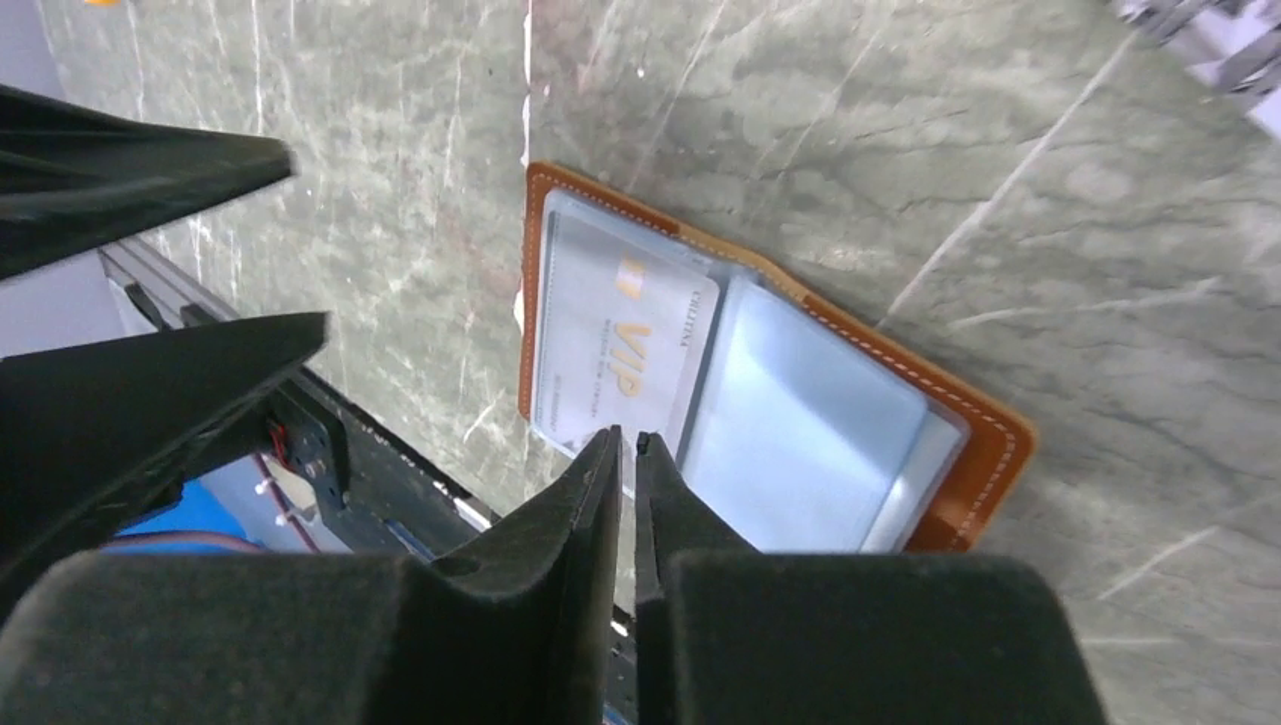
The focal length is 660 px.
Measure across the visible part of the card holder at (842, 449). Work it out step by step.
True size ≈ 15.2 cm
Opposite edges: (525, 285), (990, 516)
Size in pixels = √((990 - 525)² + (516 - 285)²) = 519 px
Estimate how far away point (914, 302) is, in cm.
15.1
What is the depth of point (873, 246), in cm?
15.2
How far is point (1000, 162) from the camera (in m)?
0.129
